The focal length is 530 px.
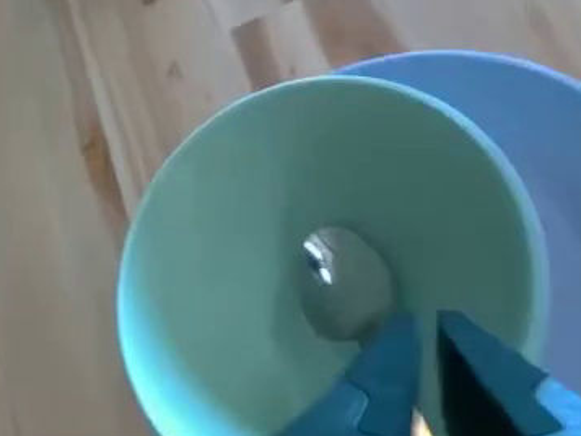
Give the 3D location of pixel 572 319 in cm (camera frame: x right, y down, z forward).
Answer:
(13.0, 4.7, 22.6)

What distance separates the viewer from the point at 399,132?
0.657 ft

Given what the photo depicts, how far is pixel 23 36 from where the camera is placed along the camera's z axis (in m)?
0.37

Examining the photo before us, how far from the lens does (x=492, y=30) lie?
0.28 metres

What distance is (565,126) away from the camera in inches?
9.23

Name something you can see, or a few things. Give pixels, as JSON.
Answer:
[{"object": "spoon", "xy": [337, 280]}]

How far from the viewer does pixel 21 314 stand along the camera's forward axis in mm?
319

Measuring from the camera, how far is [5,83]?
366 millimetres

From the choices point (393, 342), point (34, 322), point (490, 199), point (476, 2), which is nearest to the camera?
point (393, 342)

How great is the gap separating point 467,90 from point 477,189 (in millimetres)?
82

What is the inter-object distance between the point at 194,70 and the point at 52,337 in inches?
6.67

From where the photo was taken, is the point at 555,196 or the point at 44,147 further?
the point at 44,147

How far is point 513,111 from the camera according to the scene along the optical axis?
24.4 cm

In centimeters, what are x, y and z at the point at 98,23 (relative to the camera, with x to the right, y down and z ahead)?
(-11.7, -12.0, 35.6)

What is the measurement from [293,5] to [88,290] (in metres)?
0.20

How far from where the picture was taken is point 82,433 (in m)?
0.29

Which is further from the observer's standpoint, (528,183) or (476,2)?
(476,2)

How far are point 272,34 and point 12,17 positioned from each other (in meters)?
0.18
